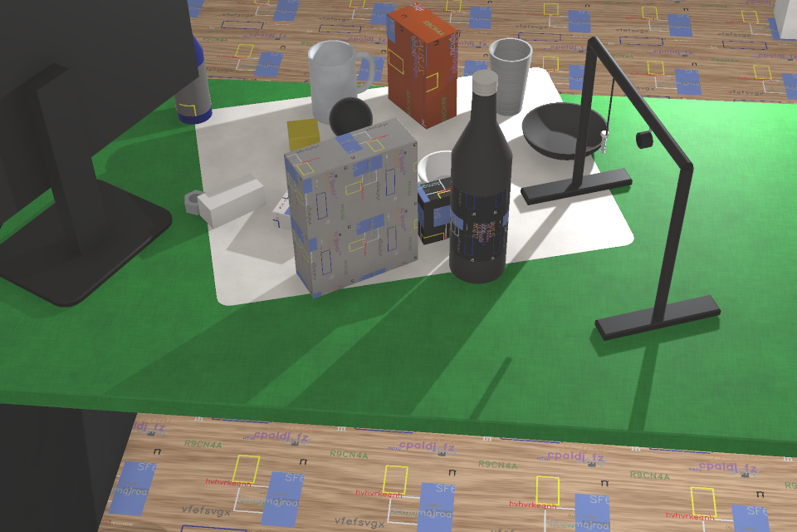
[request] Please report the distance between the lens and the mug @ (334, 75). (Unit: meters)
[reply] 1.74
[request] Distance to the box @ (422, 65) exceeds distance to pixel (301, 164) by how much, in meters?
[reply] 0.31
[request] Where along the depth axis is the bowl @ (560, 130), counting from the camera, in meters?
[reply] 1.78
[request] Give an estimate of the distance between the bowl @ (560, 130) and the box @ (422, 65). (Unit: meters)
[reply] 0.24
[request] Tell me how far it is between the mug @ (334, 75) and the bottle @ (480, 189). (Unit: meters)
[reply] 0.41
